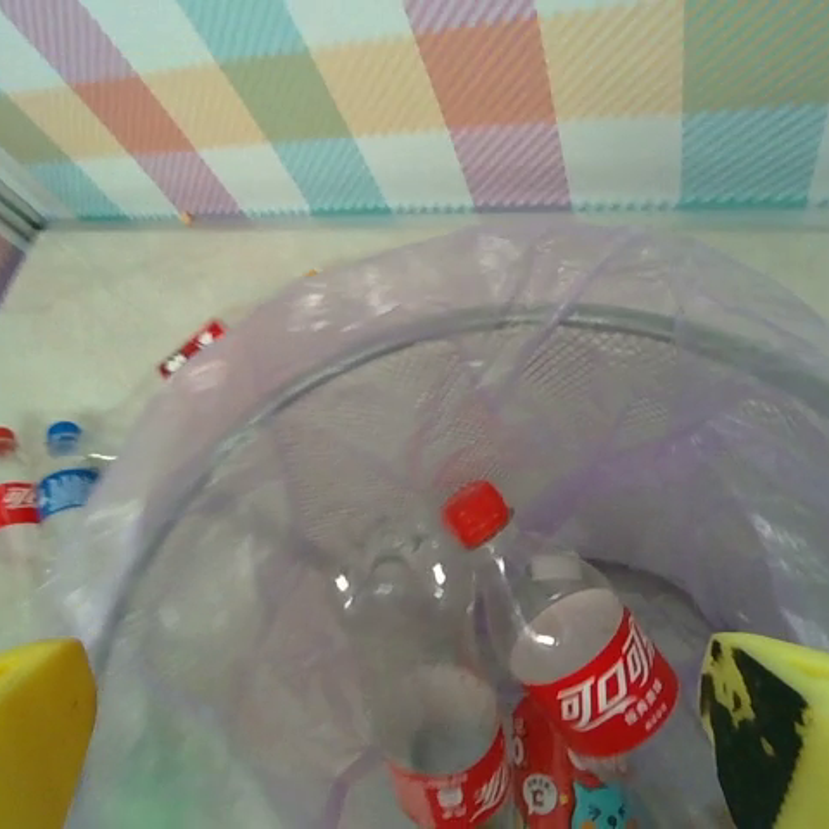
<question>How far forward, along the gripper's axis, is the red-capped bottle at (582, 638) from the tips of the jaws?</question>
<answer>about 15.6 cm</answer>
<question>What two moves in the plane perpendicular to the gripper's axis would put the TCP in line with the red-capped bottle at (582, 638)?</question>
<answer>right 8.5 cm; down 14.5 cm</answer>
